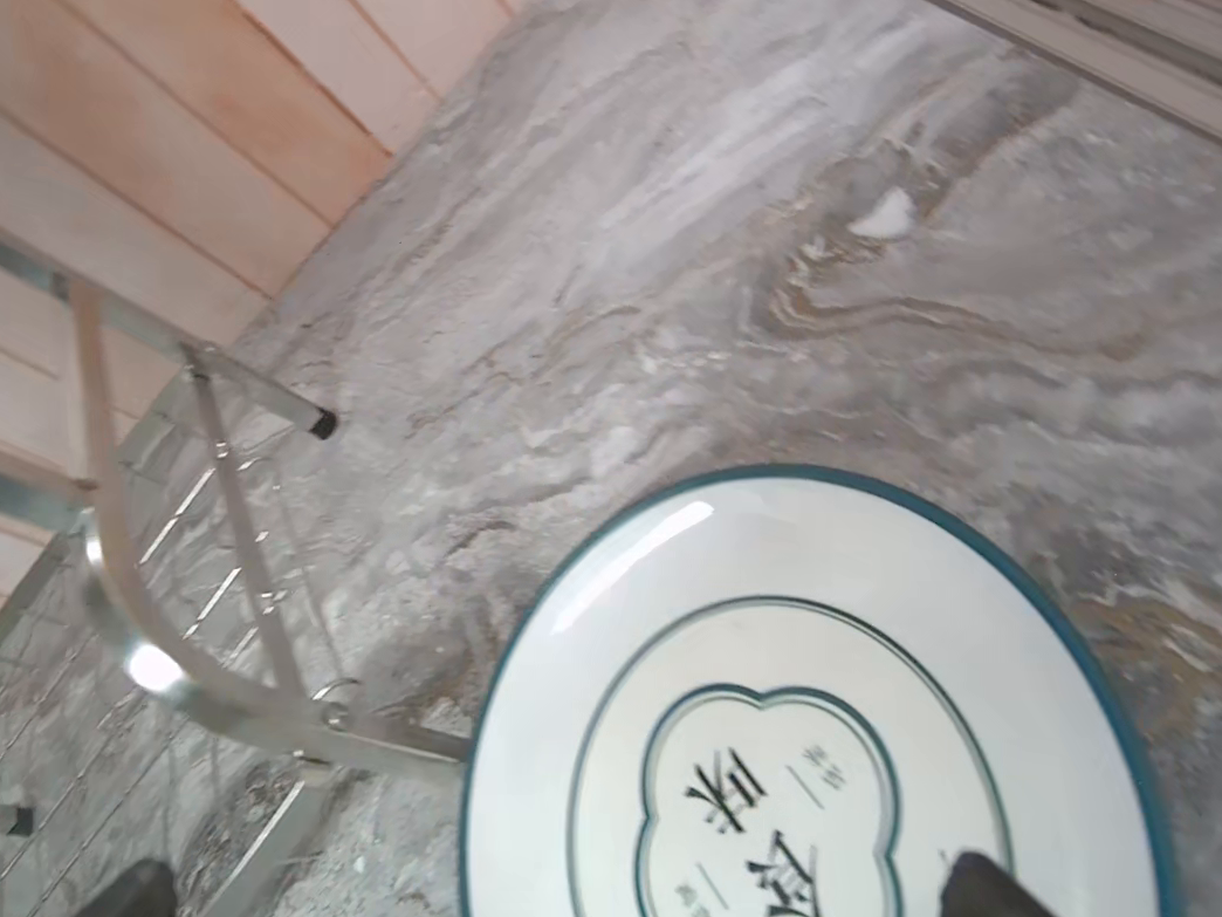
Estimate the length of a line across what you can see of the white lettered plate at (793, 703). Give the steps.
Physical span ≈ 19.6 cm
Edge pixels: (464, 817), (1157, 817)
Span in pixels = 1157 - 464 = 693 px
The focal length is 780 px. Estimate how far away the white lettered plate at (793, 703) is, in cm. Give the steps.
Distance = focal length · physical span / span in pixels = 780 · 19.6 / 693 = 22.1 cm
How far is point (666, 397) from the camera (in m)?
0.319
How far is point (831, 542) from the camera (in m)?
0.236
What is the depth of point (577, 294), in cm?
37.3
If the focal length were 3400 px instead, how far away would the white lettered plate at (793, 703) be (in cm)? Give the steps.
Distance = focal length · physical span / span in pixels = 3400 · 19.6 / 693 = 96.2 cm
